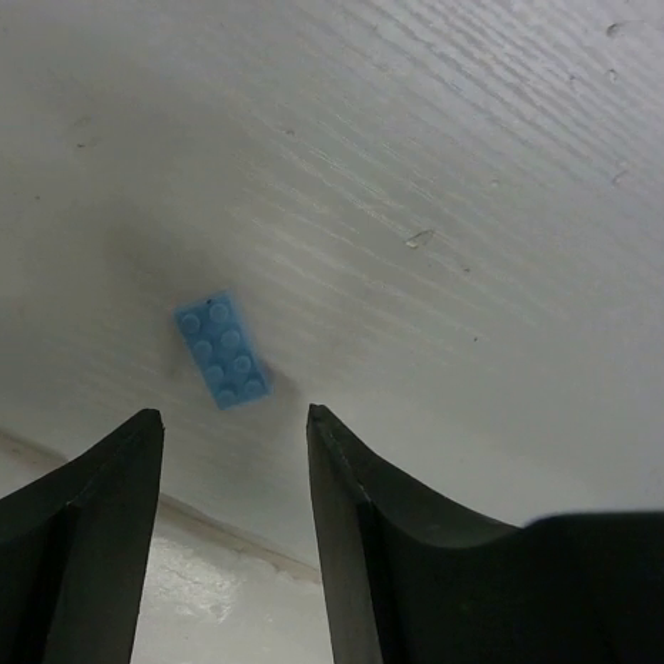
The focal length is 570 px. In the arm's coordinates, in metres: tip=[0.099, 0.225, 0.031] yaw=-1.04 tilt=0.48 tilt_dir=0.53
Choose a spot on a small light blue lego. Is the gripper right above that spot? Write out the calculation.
Small light blue lego: pixel (211, 327)
Where the gripper would land: (235, 400)
Offset right in the image ≈ -0.005 m
Offset up in the image ≈ 0.023 m
Image right, in the arm's axes = (cos(yaw), sin(yaw)) = (cos(-1.04), sin(-1.04)) = (0.506, -0.862)
Image up, in the arm's axes = (-sin(yaw), cos(yaw)) = (0.862, 0.506)
Move = offset right × image right + offset up × image up = -0.005 × (0.506, -0.862) + 0.023 × (0.862, 0.506) = (0.017, 0.016) m
Goal = tip + move = (0.099, 0.225) + (0.017, 0.016) = (0.116, 0.241) m
Length of the move = √(0.017² + 0.016²) = 0.023 m
Lined up (within 0.02 m)? 0.023 ≥ 0.02, so no
